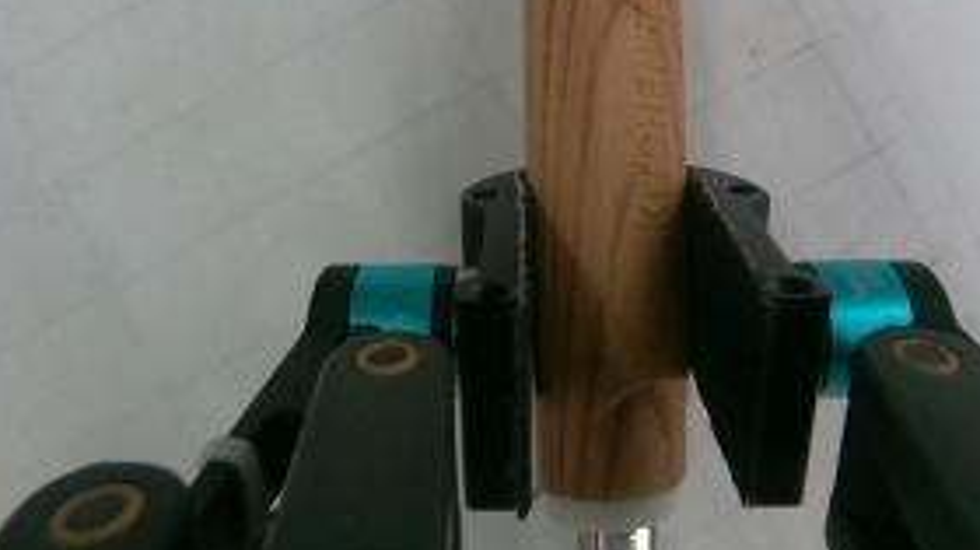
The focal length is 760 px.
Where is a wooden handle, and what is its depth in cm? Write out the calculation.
Location: (607, 166)
Endpoints: (529, 145), (683, 141)
Size in the image = √((683 − 529)² + (145 − 141)²) = 154 px
True size ≈ 1.9 cm
Depth = focal length × true size / size in the image = 760 × 1.9 / 154 = 9.4 cm
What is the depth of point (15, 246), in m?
0.120
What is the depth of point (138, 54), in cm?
12.0
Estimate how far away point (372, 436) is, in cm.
5.9
